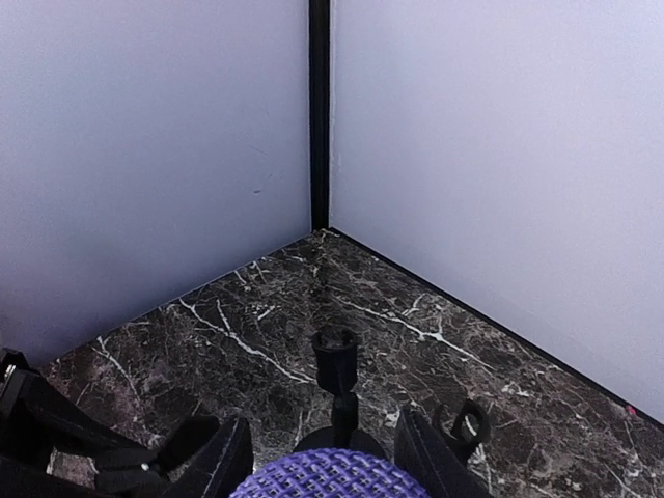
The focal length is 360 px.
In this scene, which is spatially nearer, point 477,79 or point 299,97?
point 477,79

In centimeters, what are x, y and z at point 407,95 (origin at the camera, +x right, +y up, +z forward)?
(13.9, 25.2, 53.5)

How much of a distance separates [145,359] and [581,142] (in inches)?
26.73

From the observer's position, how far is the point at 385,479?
0.062m

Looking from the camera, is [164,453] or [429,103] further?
[429,103]

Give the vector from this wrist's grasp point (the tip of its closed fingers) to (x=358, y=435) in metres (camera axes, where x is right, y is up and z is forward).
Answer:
(0.042, -0.166, 0.285)

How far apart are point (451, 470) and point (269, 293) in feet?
1.822

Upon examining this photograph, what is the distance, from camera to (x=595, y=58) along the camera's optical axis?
29.8 cm

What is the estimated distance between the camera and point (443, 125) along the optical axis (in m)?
0.507

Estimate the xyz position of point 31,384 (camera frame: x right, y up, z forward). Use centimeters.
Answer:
(-15.7, -7.2, 13.7)

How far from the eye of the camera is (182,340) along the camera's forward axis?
0.509 meters

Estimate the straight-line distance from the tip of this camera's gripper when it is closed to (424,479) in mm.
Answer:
35

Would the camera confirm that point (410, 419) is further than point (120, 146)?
No

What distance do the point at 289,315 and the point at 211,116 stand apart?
1.166 feet

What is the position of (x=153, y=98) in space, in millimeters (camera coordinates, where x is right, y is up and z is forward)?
(-257, 230, 464)

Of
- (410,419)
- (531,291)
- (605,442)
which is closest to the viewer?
(410,419)

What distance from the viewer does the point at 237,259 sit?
72.4 centimetres

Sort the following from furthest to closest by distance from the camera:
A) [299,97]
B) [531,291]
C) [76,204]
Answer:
1. [299,97]
2. [531,291]
3. [76,204]

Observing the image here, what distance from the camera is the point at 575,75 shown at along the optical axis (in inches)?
12.92

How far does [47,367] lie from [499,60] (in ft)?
2.692

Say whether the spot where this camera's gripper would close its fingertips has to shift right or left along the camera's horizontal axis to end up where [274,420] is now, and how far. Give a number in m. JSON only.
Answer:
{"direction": "left", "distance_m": 0.060}

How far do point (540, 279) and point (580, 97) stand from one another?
0.273 metres

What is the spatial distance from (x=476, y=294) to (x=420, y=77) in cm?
37.5

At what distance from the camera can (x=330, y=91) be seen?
65.8 centimetres

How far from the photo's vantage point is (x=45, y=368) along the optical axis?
0.431 m

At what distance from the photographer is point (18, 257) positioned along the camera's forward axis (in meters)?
0.404

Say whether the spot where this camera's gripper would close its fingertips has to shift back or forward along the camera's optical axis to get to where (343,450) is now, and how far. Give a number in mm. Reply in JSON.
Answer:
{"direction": "back", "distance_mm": 20}
